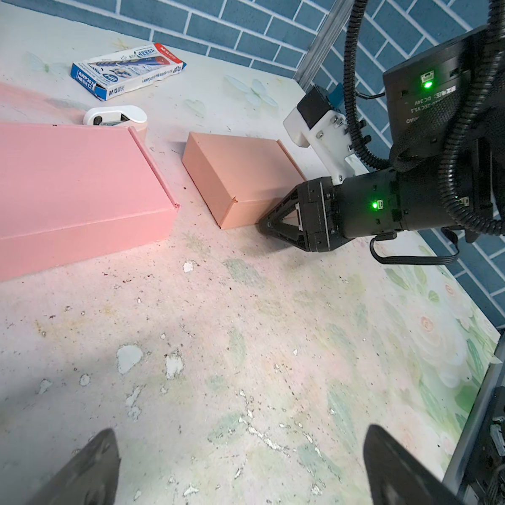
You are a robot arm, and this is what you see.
the pink paper box at pixel (57, 195) separation from fingertips = 209 millimeters
